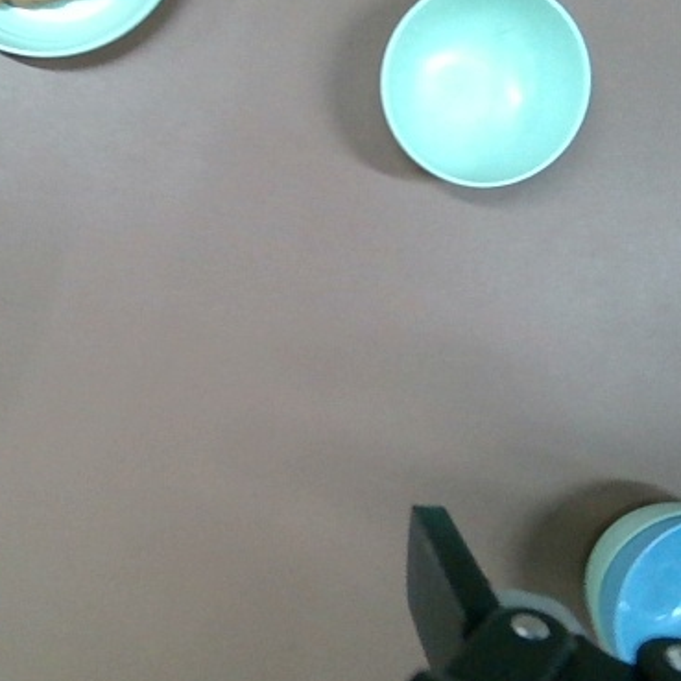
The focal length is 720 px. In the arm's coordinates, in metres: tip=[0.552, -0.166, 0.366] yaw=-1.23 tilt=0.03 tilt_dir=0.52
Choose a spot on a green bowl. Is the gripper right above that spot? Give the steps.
Green bowl: pixel (609, 552)
Spot straight below the gripper: (233, 329)
Offset right in the picture ≈ 0.257 m
Offset up in the picture ≈ -0.154 m
Picture right, in the arm's axes = (cos(yaw), sin(yaw)) = (cos(-1.23), sin(-1.23)) = (0.334, -0.942)
Picture up, in the arm's axes = (-sin(yaw), cos(yaw)) = (0.942, 0.334)
Move = offset right · picture right + offset up · picture up = 0.257 · (0.334, -0.942) + (-0.154) · (0.942, 0.334) = (-0.059, -0.294) m
New position = tip + move = (0.552, -0.166) + (-0.059, -0.294) = (0.493, -0.460) m
Length of the move = √((-0.059)² + (-0.294)²) = 0.300 m
Lined up (within 0.02 m)? 0.300 ≥ 0.02, so no
